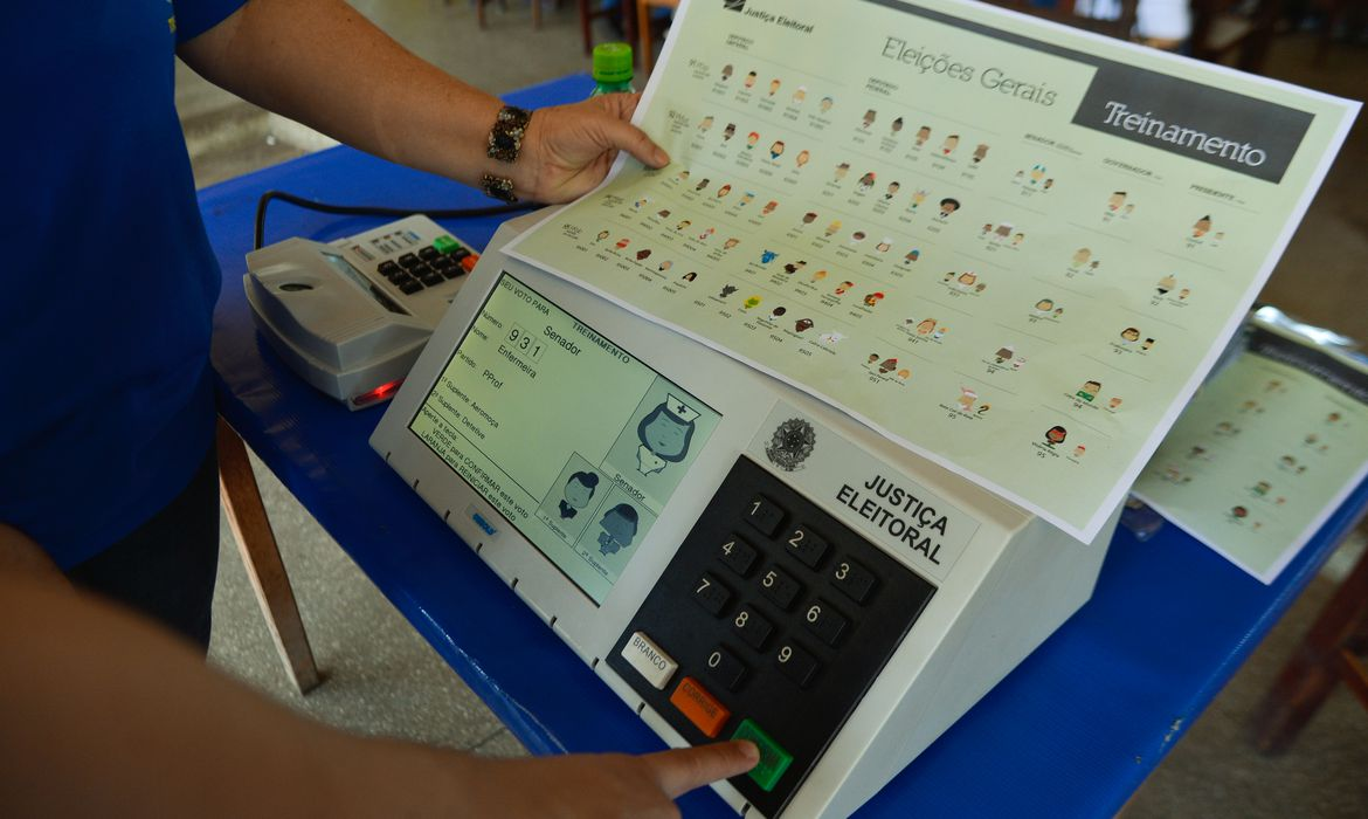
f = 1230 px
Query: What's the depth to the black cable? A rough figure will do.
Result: 49 in
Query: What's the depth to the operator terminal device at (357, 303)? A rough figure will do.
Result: 40 in
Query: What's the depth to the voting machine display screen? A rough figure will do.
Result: 33 in
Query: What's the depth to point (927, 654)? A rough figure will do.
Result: 28 in
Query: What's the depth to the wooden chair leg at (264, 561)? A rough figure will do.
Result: 55 in
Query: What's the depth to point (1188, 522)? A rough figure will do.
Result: 36 in
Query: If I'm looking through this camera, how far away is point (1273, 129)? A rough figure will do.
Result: 29 in
